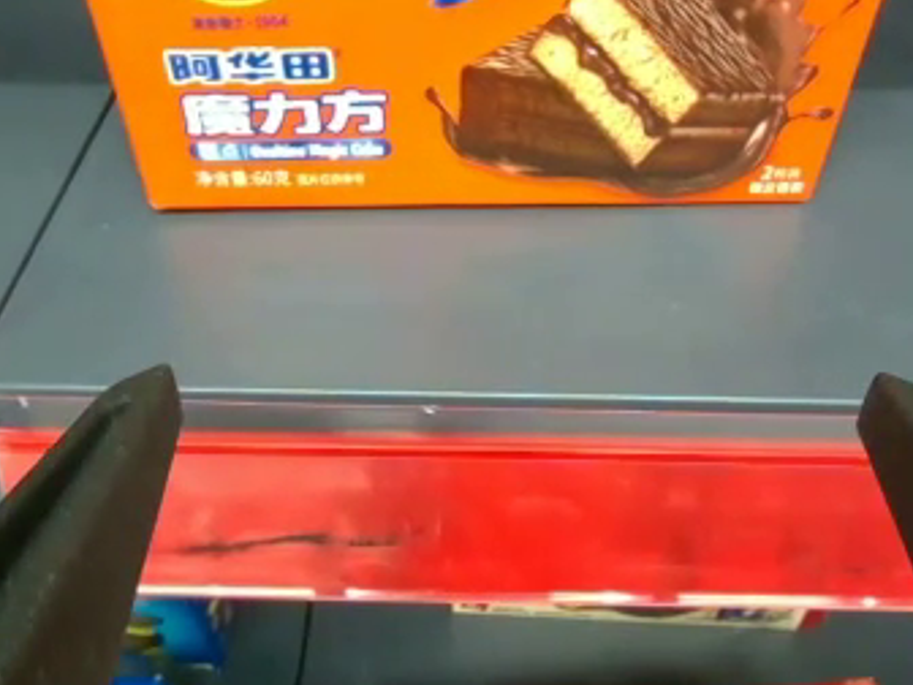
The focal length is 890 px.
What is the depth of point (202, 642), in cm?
54.8
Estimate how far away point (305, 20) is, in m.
0.20
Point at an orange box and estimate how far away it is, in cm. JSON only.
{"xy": [468, 63], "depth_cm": 20.6}
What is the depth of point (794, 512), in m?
0.20
